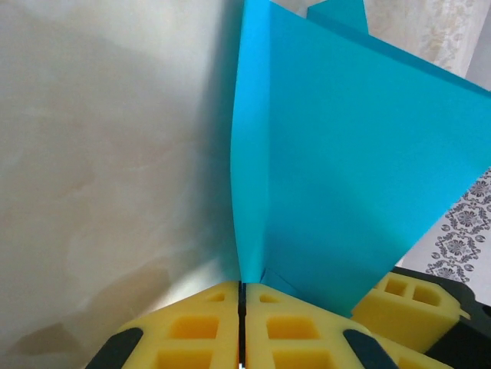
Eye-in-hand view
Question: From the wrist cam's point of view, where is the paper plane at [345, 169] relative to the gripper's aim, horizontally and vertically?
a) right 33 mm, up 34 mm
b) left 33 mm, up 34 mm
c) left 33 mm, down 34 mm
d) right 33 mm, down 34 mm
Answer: a

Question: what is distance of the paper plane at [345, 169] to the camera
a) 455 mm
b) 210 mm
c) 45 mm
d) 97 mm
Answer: d

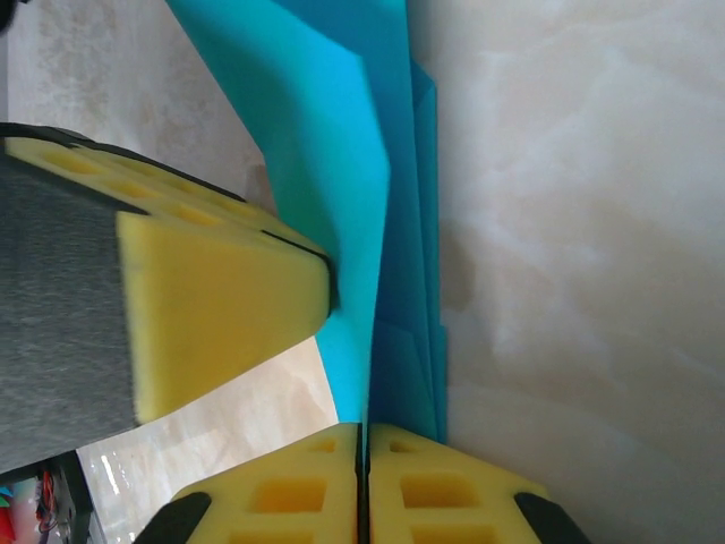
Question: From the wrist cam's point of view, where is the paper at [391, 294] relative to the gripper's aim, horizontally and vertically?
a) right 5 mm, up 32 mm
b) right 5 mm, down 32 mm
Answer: a

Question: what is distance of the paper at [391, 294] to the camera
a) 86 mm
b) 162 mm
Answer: a

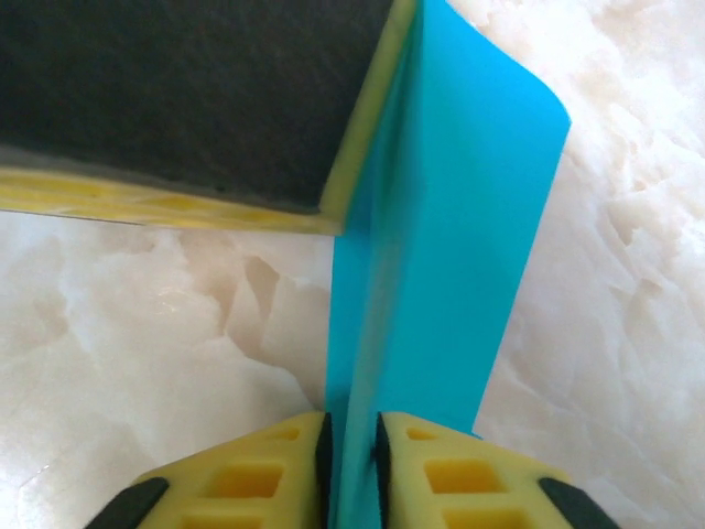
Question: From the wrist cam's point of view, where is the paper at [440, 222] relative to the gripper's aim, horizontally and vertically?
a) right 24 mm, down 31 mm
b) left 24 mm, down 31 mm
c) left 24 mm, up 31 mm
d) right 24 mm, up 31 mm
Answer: d

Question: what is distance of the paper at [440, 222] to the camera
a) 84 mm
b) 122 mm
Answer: b

